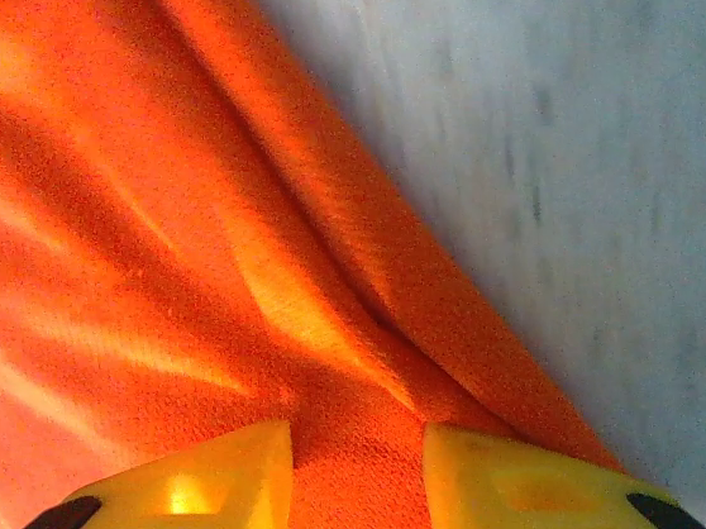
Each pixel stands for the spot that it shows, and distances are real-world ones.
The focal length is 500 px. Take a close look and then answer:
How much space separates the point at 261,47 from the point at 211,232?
0.101ft

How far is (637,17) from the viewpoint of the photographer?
5.3 cm

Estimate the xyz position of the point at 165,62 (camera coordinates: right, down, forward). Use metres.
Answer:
(-0.029, -0.031, 0.076)

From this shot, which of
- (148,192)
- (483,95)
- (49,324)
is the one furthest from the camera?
(49,324)

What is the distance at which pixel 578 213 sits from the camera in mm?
65

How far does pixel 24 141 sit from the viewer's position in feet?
0.309

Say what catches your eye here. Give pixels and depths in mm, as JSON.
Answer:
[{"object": "orange cloth", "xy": [137, 270], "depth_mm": 95}]

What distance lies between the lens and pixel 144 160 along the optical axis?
0.083 meters

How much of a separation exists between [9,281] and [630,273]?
12.4 centimetres

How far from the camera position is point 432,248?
73mm

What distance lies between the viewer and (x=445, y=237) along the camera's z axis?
7.4 cm

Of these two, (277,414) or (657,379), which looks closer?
(657,379)

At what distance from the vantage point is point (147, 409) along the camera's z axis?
0.105 m

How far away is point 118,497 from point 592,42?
8.0 centimetres

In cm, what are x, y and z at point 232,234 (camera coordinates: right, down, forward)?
(-2.0, -0.5, 8.2)

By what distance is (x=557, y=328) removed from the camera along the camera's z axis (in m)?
0.074

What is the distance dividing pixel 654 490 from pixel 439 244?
0.043 meters

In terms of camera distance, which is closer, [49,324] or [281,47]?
[281,47]
